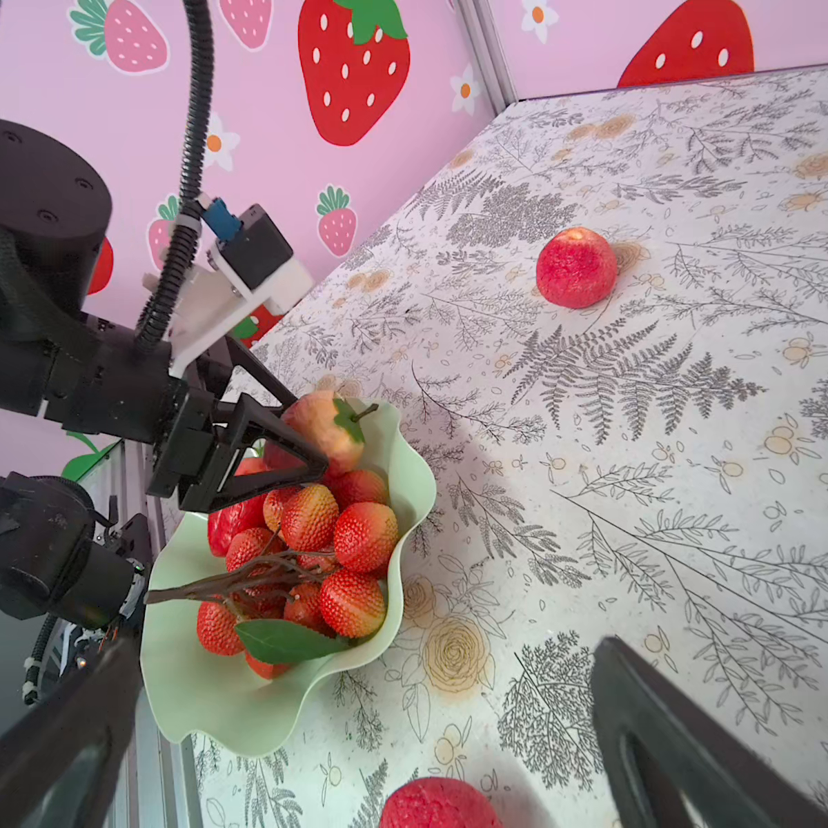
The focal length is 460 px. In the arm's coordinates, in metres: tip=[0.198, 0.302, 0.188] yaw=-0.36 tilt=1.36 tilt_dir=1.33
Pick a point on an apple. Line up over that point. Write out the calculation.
Apple: pixel (577, 260)
Going straight down, the gripper lands at: (566, 823)
Gap right in the image ≈ 0.116 m
Gap up in the image ≈ 0.281 m
Image right, in the arm's axes = (cos(yaw), sin(yaw)) = (cos(-0.36), sin(-0.36)) = (0.936, -0.352)
Image up, in the arm's axes = (-sin(yaw), cos(yaw)) = (0.352, 0.936)
Move = gap right · image right + gap up · image up = 0.116 · (0.936, -0.352) + 0.281 · (0.352, 0.936) = (0.207, 0.222) m
Goal = tip + move = (0.198, 0.302) + (0.207, 0.222) = (0.405, 0.524) m
Distance to move = √(0.207² + 0.222²) = 0.304 m
Lined up already (within 0.02 m)? 0.304 ≥ 0.02, so no
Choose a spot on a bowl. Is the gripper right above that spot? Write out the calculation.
Bowl: pixel (204, 691)
Going straight down, the gripper lands at: (566, 823)
Gap right in the image ≈ -0.182 m
Gap up in the image ≈ 0.066 m
Image right, in the arm's axes = (cos(yaw), sin(yaw)) = (cos(-0.36), sin(-0.36)) = (0.936, -0.352)
Image up, in the arm's axes = (-sin(yaw), cos(yaw)) = (0.352, 0.936)
Move = gap right · image right + gap up · image up = -0.182 · (0.936, -0.352) + 0.066 · (0.352, 0.936) = (-0.147, 0.126) m
Goal = tip + move = (0.198, 0.302) + (-0.147, 0.126) = (0.051, 0.428) m
Distance to move = √((-0.147)² + 0.126²) = 0.194 m
Lined up (within 0.02 m)? 0.194 ≥ 0.02, so no
